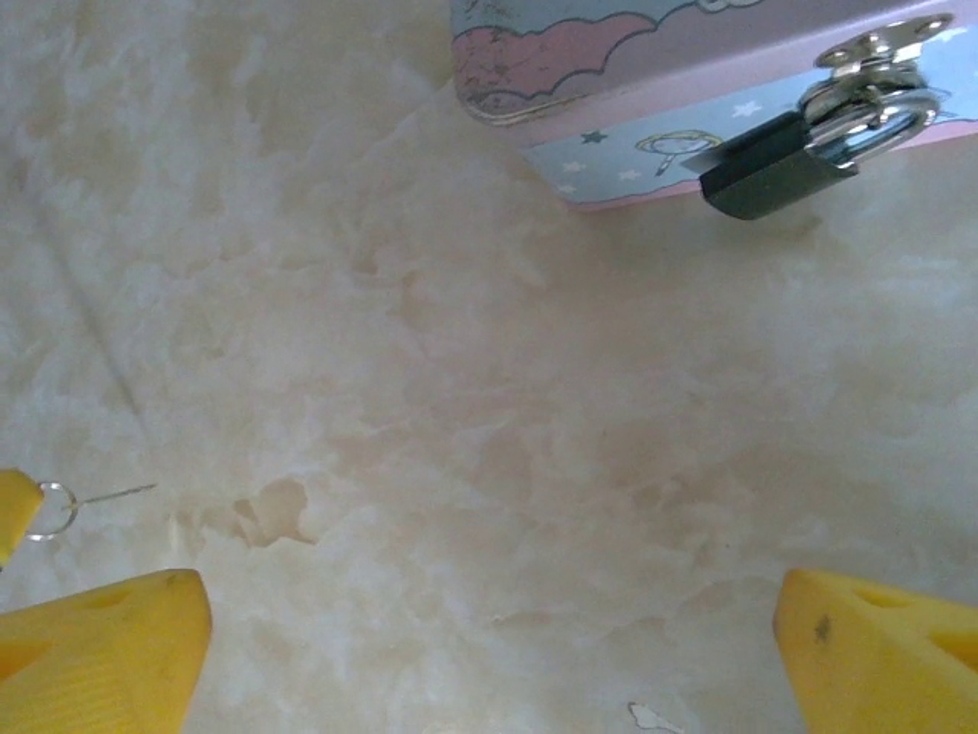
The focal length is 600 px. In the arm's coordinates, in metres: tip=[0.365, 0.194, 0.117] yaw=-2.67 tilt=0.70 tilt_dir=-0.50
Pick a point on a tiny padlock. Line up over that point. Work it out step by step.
Tiny padlock: at (874, 103)
Where the gripper would land: (636, 519)
Error right in the image ~ 0.066 m
Error up in the image ~ 0.100 m
Image right, in the arm's axes = (cos(yaw), sin(yaw)) = (cos(-2.67), sin(-2.67)) = (-0.891, -0.454)
Image up, in the arm's axes = (-sin(yaw), cos(yaw)) = (0.454, -0.891)
Move = error right * image right + error up * image up = 0.066 * (-0.891, -0.454) + 0.100 * (0.454, -0.891) = (-0.013, -0.119) m
New position = tip + move = (0.365, 0.194) + (-0.013, -0.119) = (0.352, 0.075) m
Length of the move = sqrt((-0.013)**2 + (-0.119)**2) = 0.120 m
Lined up to begin with (within 0.02 m)? 0.120 >= 0.02, so no
